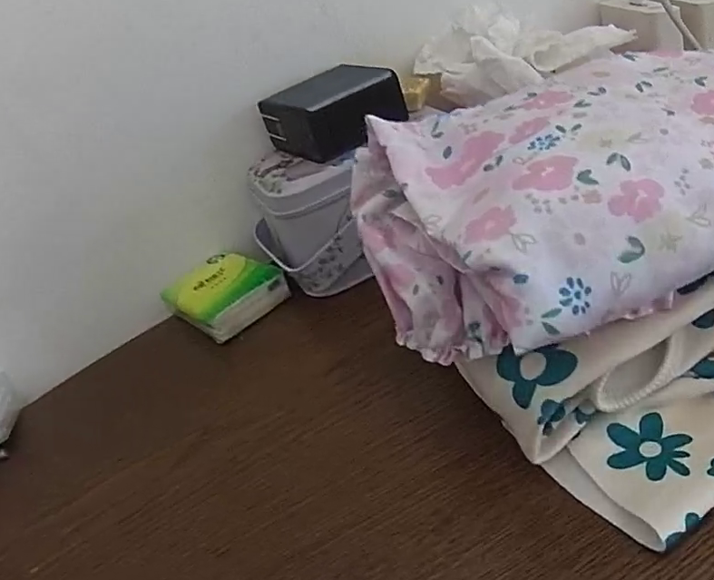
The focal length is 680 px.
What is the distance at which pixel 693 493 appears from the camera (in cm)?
18.4

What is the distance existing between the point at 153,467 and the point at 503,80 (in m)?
0.250

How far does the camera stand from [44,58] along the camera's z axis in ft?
1.041

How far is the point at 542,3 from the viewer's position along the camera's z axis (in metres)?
0.398

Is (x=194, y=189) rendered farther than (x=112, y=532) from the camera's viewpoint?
Yes

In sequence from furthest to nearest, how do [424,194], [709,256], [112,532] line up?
[112,532] > [424,194] > [709,256]

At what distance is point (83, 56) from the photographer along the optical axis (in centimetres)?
32.5

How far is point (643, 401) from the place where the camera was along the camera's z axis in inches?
8.35

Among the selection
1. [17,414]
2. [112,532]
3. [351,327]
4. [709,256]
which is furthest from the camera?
[17,414]

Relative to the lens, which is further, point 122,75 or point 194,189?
point 194,189

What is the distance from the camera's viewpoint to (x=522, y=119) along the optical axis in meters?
0.225

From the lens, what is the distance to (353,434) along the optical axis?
0.865 feet

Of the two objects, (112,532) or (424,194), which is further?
(112,532)

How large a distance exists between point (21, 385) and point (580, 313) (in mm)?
340

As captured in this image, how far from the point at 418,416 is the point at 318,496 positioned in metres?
0.050

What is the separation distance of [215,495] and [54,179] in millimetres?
202

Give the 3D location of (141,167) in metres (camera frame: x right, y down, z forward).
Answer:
(-0.120, -0.073, 0.363)

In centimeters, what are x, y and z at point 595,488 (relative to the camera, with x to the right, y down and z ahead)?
(7.7, 6.2, 20.2)

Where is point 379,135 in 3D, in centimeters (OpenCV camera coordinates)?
(0.7, -5.5, 23.6)

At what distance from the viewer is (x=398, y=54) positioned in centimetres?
38.7

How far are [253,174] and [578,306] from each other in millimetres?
230

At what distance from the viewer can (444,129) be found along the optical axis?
0.803 ft

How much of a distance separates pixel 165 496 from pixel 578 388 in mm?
176
